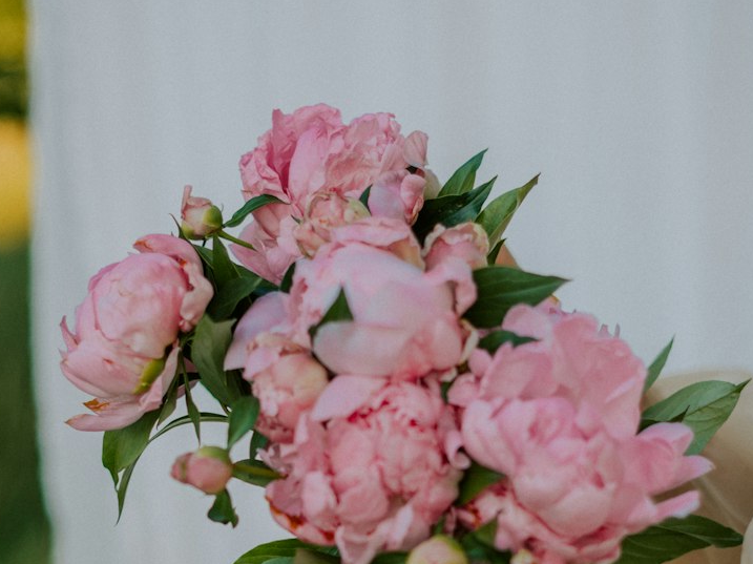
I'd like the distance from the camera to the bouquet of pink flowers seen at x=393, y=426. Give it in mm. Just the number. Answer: 747
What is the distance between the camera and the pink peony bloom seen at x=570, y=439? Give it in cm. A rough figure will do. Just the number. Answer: 73
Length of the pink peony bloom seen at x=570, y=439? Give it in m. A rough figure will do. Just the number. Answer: 0.11
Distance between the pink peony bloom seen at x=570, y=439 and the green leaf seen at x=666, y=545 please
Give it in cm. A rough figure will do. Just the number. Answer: 16
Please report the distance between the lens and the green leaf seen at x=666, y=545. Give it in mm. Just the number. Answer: 870
